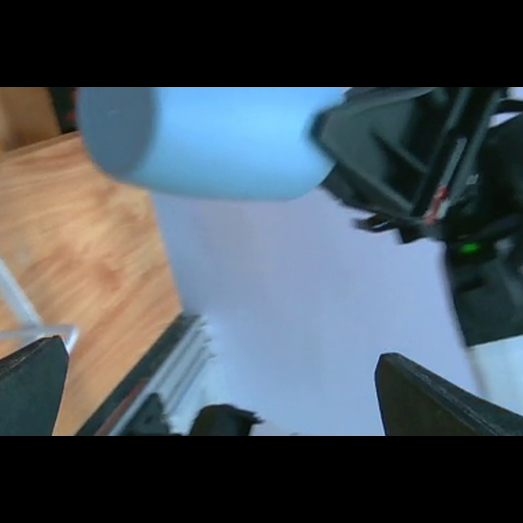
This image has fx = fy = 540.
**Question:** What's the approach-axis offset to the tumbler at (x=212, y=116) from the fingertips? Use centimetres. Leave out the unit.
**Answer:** 9.3

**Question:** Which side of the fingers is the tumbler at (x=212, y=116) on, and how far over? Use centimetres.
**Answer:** left: 0.4

